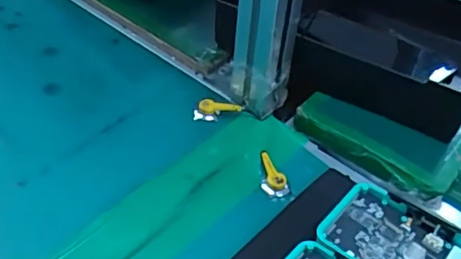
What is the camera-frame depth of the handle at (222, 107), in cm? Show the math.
Opposite edges: (197, 106), (242, 107)
Physical size across the view ≈ 4.4 cm
Size in pixels = √((242 − 197)² + (107 − 106)²) = 45 px
Focal length ≈ 530 px
Distance = focal length × physical size ÷ size in pixels = 530 × 4.4 ÷ 45 = 51.8 cm
